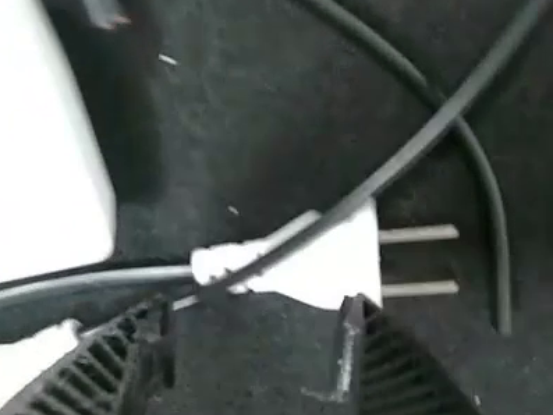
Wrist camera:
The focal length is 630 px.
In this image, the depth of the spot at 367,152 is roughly 5.0 in.
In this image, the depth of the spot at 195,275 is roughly 5.3 in.
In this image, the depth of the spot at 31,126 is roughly 4.0 in.
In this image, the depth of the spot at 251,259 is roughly 5.2 in.
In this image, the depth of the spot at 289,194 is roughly 5.1 in.
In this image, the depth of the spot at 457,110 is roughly 4.9 in.
